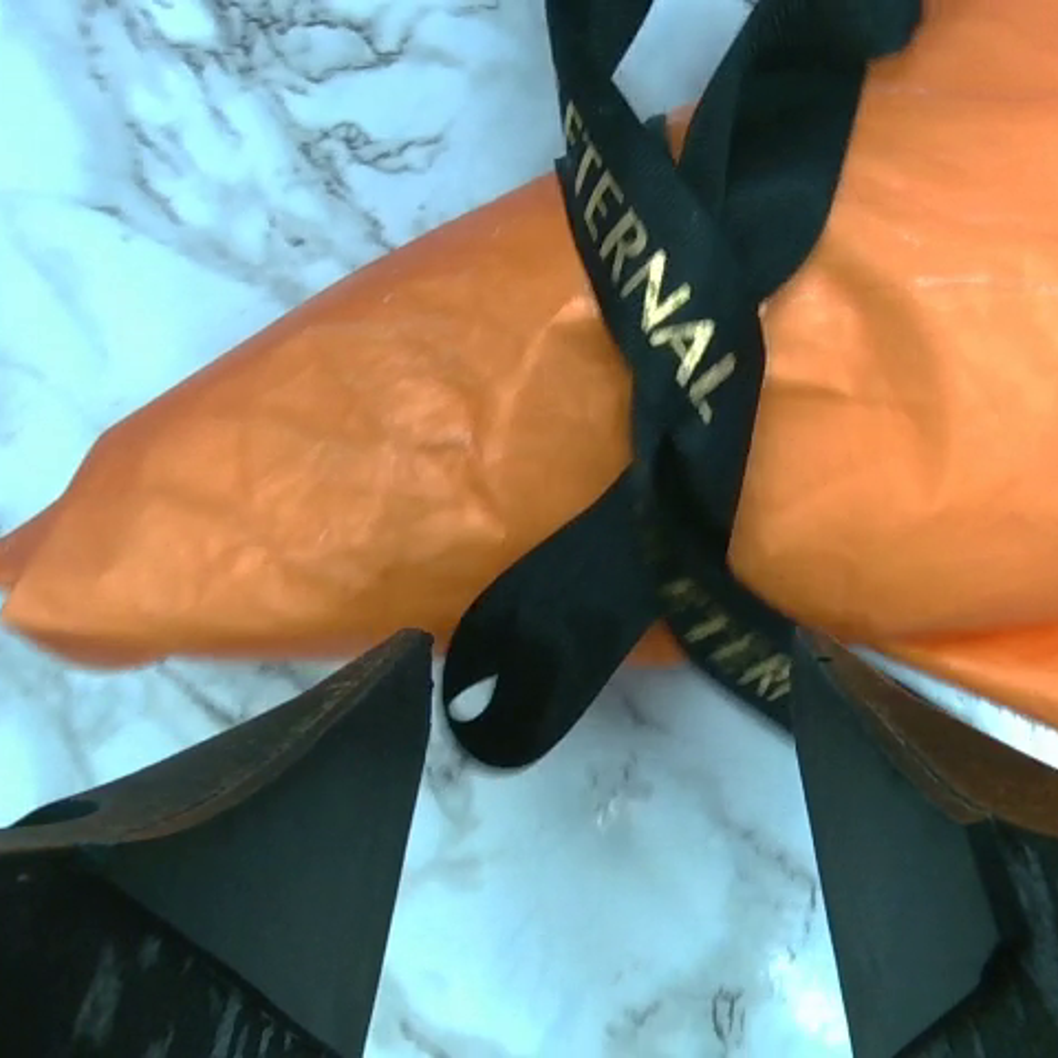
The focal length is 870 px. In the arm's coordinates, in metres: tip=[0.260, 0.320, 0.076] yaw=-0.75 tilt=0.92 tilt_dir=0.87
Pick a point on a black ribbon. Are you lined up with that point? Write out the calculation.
Black ribbon: pixel (688, 241)
Where the gripper would land if lowered vertically: (615, 642)
Gap right in the image ≈ 0.016 m
Gap up in the image ≈ 0.065 m
Image right, in the arm's axes = (cos(yaw), sin(yaw)) = (cos(-0.75), sin(-0.75)) = (0.732, -0.682)
Image up, in the arm's axes = (-sin(yaw), cos(yaw)) = (0.682, 0.732)
Move = gap right × image right + gap up × image up = 0.016 × (0.732, -0.682) + 0.065 × (0.682, 0.732) = (0.056, 0.037) m
Goal = tip + move = (0.260, 0.320) + (0.056, 0.037) = (0.316, 0.357) m
Distance to move = √(0.056² + 0.037²) = 0.067 m
Lined up (within 0.02 m)? 0.067 ≥ 0.02, so no
